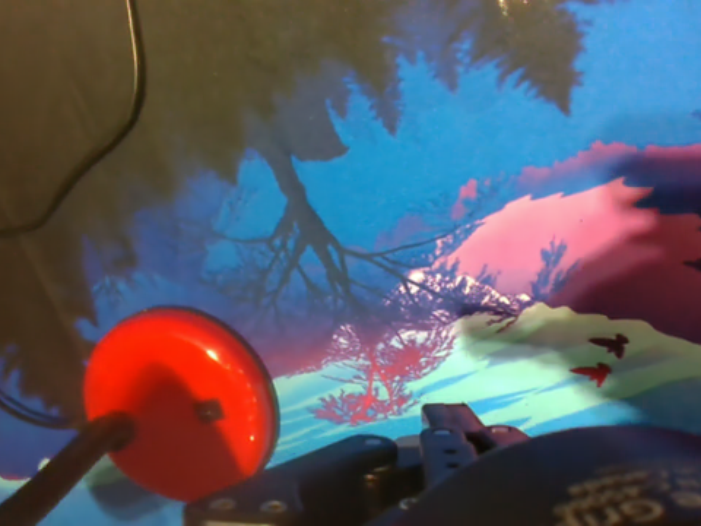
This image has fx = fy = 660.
**Question:** Along the viewing direction, how far away is point x=403, y=393? Roughly is fine.
**Answer:** 41 cm

**Question:** Along the viewing direction, how far away is point x=679, y=262? Roughly is fine.
**Answer:** 35 cm

**Question:** Along the viewing direction, how far away is point x=510, y=75? Roughly is fine.
**Answer:** 34 cm

**Question:** Along the viewing direction, how far away is point x=62, y=225? Roughly is fine.
**Answer:** 45 cm

